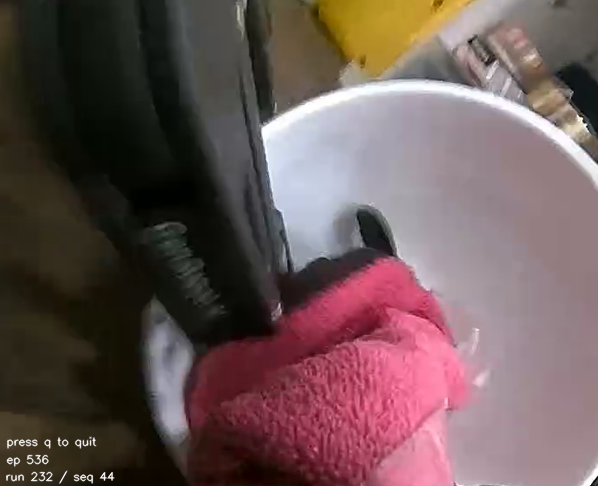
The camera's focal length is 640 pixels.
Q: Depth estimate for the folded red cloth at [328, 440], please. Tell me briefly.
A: 8.1cm.
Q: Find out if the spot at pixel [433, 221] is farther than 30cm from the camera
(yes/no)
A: No
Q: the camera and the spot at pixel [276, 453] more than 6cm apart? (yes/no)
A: Yes
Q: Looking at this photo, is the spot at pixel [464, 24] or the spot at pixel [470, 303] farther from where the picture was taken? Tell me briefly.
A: The spot at pixel [464, 24] is further.
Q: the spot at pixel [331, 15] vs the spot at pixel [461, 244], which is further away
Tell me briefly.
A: The spot at pixel [331, 15] is farther.
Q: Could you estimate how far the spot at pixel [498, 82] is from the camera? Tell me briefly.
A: Depth: 49.2cm.
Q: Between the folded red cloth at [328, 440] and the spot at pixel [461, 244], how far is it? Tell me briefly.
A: That's roughly 12.4cm.
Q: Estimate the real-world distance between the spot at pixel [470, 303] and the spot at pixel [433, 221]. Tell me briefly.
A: The distance is about 2.8cm.
